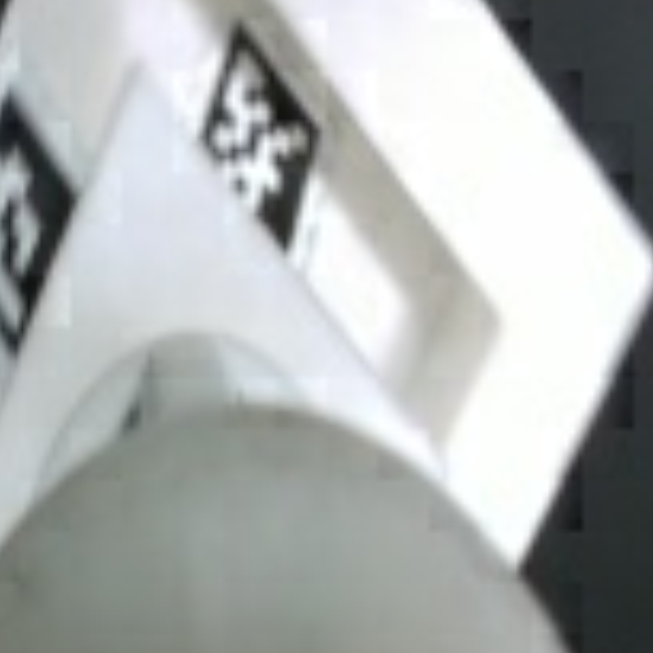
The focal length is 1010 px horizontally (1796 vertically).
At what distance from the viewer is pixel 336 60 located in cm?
17.0

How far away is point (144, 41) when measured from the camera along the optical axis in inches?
6.94

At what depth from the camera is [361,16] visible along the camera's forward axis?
0.169m

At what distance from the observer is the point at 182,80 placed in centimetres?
17.9

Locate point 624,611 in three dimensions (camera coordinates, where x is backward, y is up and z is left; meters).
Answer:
(-0.234, -0.036, -0.065)

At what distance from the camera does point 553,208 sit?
183 mm

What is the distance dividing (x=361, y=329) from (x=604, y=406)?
0.194 feet

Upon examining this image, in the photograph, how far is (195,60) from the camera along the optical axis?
0.589ft

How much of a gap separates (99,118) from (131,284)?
4.4 centimetres

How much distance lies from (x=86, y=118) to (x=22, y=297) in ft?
0.068

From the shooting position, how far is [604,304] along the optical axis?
0.188 metres

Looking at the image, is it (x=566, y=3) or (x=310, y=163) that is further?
(x=566, y=3)

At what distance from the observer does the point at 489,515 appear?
0.618 ft

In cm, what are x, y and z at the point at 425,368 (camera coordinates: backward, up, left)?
(-19.8, -0.5, -1.9)

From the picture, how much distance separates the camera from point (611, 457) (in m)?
0.227

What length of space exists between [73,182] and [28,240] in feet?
0.033

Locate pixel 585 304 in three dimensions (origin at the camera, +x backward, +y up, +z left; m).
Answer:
(-0.187, 0.002, -0.045)

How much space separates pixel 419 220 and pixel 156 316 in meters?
0.072

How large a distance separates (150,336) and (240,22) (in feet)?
0.184
